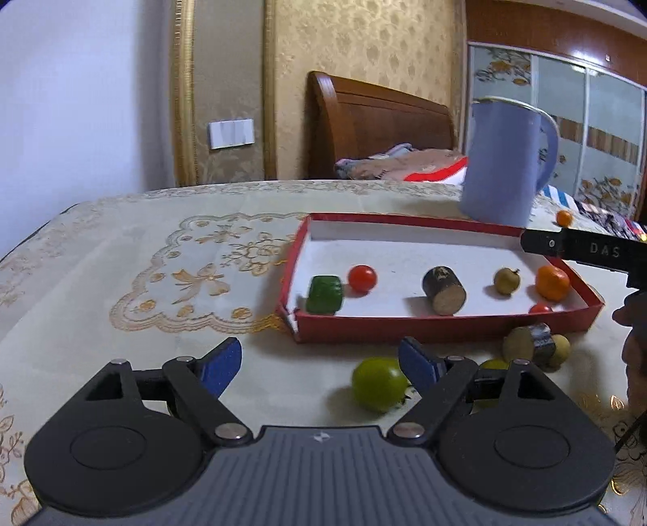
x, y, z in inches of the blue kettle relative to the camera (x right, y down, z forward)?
(12.7, -6.3, 17.4)
